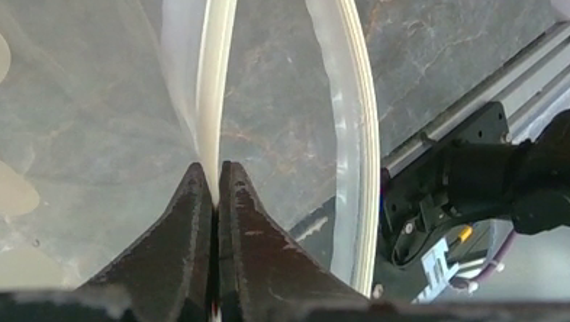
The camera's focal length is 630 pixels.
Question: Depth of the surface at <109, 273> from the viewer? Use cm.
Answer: roughly 8.4 cm

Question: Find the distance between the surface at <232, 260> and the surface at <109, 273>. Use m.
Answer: roughly 0.017 m

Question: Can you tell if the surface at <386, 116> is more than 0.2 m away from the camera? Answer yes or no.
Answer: yes

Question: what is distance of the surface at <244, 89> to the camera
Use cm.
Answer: roughly 40.5 cm

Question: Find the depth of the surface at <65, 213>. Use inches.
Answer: roughly 13.1 in

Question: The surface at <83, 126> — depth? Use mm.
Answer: roughly 335 mm

